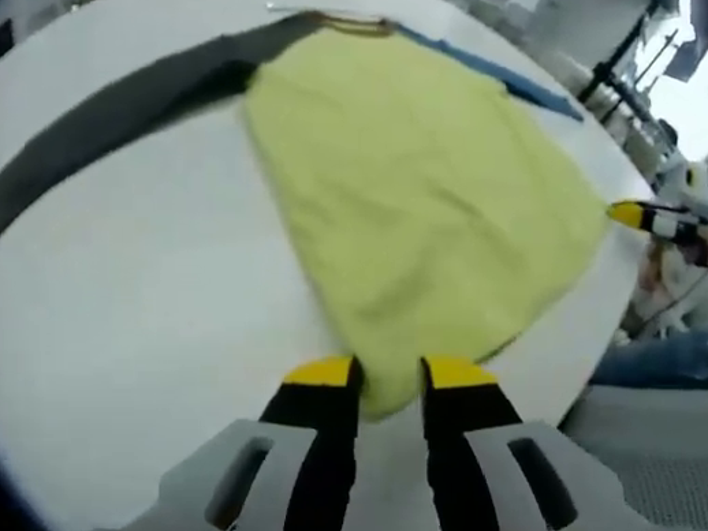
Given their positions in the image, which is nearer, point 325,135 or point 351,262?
point 351,262

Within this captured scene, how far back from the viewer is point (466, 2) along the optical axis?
4.928ft

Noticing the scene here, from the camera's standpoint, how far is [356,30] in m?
0.296

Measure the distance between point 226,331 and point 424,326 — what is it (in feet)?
0.311

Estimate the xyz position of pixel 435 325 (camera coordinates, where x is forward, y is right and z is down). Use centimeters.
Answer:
(14.2, 4.1, 3.1)

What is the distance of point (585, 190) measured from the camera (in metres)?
0.265

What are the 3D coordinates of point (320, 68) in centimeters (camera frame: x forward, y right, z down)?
(22.7, -3.7, -18.2)

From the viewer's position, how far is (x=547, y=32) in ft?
8.863

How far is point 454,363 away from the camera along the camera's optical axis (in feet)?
0.348

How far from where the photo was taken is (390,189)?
17.7 cm

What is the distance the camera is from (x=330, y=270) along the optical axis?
0.142m

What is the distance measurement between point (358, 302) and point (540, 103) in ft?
1.566

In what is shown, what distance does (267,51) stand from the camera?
227mm

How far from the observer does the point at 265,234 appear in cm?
14.6

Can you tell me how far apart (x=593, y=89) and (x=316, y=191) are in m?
1.048

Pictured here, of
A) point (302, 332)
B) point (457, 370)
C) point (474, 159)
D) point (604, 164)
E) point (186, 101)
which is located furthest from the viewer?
point (604, 164)

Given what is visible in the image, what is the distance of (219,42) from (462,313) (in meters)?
0.345

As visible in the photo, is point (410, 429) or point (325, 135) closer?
point (410, 429)

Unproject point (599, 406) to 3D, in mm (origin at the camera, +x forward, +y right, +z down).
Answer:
(130, 165, 107)

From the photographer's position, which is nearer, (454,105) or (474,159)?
(474,159)

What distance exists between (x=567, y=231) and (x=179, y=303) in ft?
0.971

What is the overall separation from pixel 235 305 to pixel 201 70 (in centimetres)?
22.0

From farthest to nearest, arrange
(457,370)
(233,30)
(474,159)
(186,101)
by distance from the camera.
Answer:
(233,30) > (474,159) > (186,101) > (457,370)
